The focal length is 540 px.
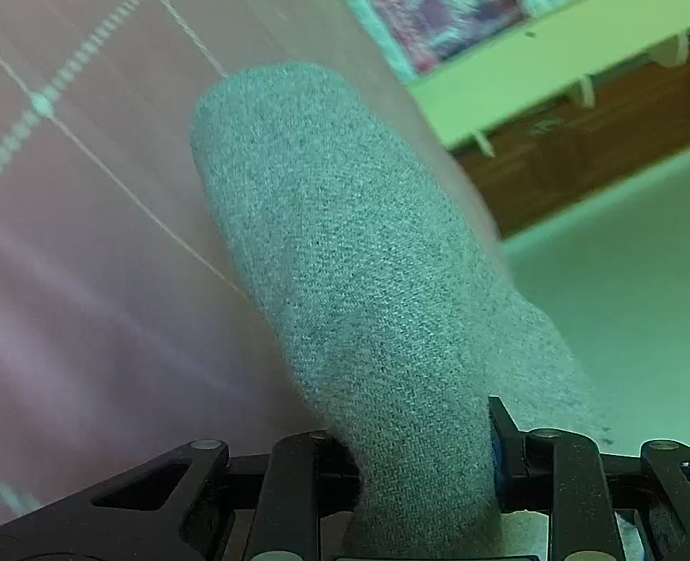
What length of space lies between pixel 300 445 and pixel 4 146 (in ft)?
0.422

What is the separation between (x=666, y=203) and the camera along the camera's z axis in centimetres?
272.4

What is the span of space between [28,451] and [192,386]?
7.6 centimetres

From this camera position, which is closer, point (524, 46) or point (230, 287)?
point (230, 287)

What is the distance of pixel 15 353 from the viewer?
0.387 ft

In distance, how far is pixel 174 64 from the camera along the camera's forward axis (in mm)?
260

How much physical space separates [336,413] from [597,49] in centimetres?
206.1

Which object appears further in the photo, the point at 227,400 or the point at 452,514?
the point at 227,400

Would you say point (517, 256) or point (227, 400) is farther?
point (517, 256)

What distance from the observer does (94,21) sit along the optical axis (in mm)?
205

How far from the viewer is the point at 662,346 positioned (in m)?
2.392

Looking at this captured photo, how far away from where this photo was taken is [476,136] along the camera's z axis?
2140mm

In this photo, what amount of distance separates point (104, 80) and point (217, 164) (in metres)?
0.104

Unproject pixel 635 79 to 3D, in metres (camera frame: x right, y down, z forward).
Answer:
(1.406, -1.018, 2.275)

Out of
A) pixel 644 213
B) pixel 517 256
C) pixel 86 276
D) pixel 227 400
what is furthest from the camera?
pixel 517 256

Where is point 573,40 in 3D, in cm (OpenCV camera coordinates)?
(80.0, -88.4, 169.9)

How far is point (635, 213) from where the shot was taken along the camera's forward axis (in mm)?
2810

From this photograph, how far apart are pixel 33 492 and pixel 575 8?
1.998 m

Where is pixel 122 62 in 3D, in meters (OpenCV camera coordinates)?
(-0.104, -0.097, 0.217)

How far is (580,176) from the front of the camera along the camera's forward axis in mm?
2755

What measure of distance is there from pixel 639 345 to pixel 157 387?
9.161 ft

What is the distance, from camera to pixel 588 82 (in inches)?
75.16

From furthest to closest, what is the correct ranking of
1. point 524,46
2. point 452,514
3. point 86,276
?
point 524,46 → point 86,276 → point 452,514
